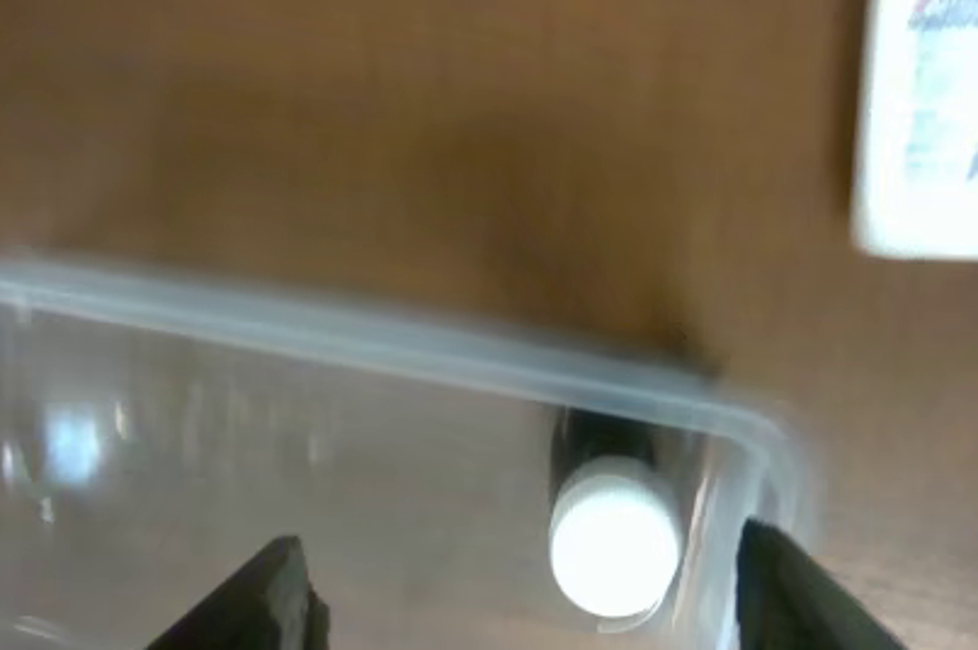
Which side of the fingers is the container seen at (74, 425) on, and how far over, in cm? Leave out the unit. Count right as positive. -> -17.8
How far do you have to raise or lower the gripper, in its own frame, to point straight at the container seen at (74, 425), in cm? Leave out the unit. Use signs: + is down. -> 11.9
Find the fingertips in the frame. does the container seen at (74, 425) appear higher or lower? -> higher
